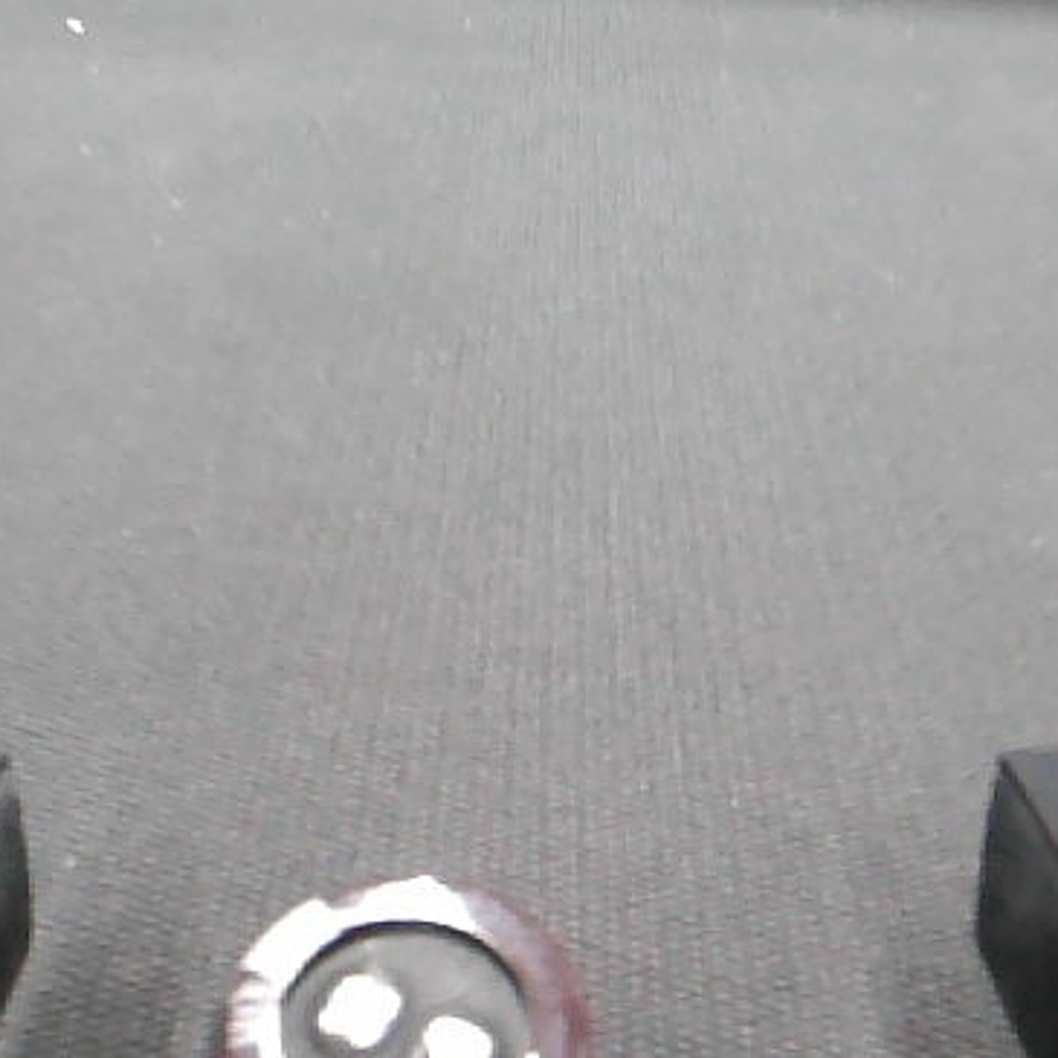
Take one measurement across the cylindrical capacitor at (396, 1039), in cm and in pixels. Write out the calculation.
True size: about 2.7 cm
Edges: (227, 1039), (589, 1039)
Apparent size = 589 - 227 = 362 px
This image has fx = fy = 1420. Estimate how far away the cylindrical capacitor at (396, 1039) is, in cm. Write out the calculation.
Distance = focal length * true size / apparent size = 1420 * 2.7 / 362 = 10.6 cm
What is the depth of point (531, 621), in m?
0.208
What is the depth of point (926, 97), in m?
0.413
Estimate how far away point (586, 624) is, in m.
0.209
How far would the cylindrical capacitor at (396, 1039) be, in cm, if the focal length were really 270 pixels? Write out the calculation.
Distance = focal length * true size / apparent size = 270 * 2.7 / 362 = 2.0 cm
